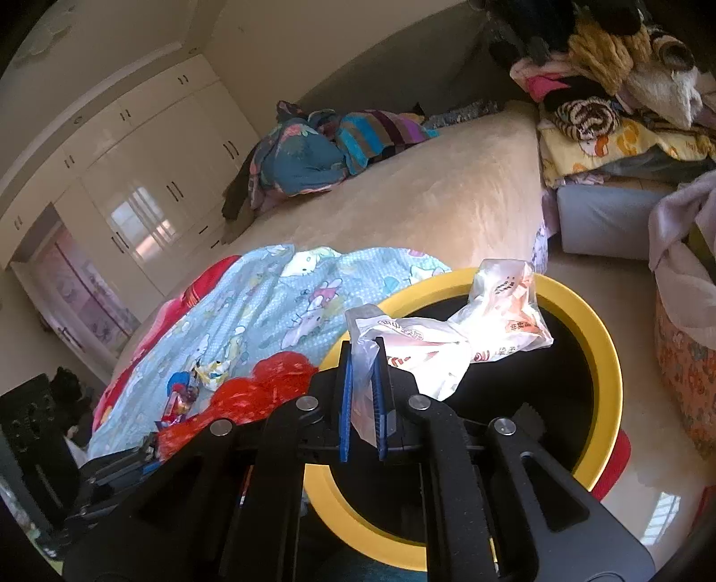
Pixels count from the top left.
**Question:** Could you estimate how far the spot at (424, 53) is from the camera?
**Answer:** Close to 1027 millimeters.

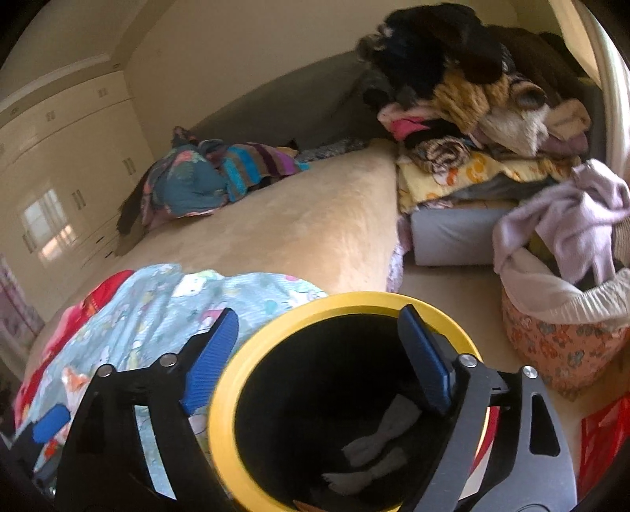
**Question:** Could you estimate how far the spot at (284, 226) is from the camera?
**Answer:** Close to 613 millimeters.

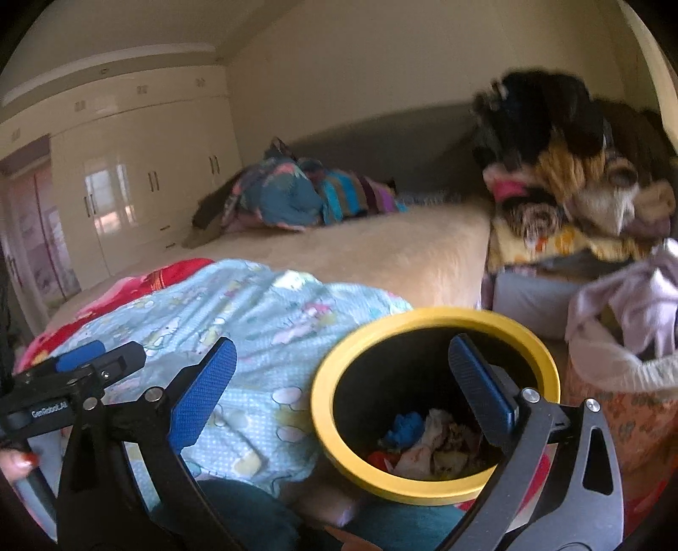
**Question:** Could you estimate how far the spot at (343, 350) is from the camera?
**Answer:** Close to 312 millimeters.

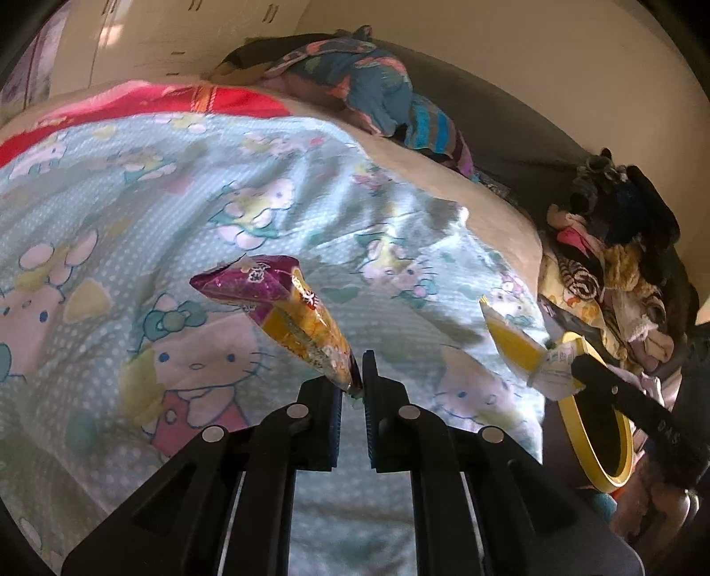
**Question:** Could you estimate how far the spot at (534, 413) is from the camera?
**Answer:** Close to 193 millimeters.

